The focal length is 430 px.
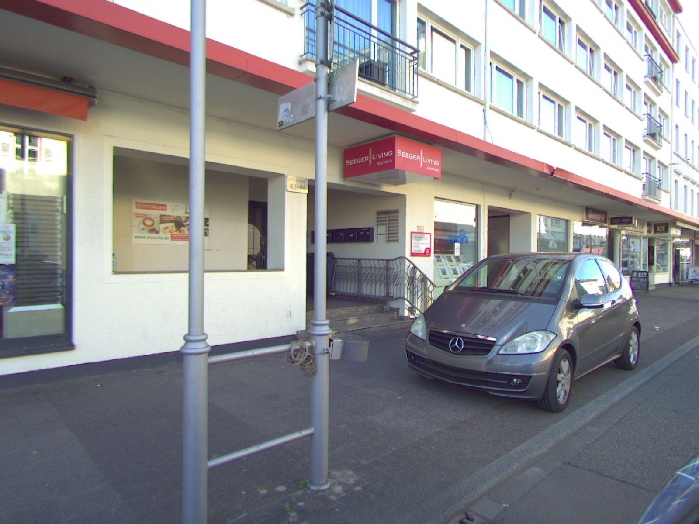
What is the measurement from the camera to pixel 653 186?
23490 mm

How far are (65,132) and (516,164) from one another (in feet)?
26.7

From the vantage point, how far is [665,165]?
25020mm

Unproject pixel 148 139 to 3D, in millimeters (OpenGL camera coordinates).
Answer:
(-2571, 1511, -5486)

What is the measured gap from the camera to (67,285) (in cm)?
499

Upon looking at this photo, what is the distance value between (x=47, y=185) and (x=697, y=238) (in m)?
37.3

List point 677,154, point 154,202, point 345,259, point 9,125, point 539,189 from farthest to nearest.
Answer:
point 677,154 → point 539,189 → point 345,259 → point 154,202 → point 9,125

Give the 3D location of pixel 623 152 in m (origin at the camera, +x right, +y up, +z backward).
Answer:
(12.07, 4.66, -19.29)

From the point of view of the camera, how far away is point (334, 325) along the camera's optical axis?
7979 millimetres

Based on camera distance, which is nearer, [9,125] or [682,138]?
[9,125]

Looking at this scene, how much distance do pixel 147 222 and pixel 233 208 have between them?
32.5 ft

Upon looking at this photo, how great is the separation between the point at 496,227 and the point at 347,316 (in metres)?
11.1

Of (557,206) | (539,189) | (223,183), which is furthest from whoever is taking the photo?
(557,206)

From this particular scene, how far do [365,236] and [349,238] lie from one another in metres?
0.59

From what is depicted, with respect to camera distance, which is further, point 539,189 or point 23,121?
point 539,189

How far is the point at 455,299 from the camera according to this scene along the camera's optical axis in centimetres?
518

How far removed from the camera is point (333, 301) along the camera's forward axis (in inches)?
369

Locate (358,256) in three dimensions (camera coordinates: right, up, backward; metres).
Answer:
(0.20, 0.12, -9.75)

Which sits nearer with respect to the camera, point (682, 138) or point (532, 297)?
point (532, 297)

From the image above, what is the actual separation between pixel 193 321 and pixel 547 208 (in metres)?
11.8

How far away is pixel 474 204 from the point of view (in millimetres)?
11278

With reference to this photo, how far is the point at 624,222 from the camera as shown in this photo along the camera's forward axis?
18832 mm

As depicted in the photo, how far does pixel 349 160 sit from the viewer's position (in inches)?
297
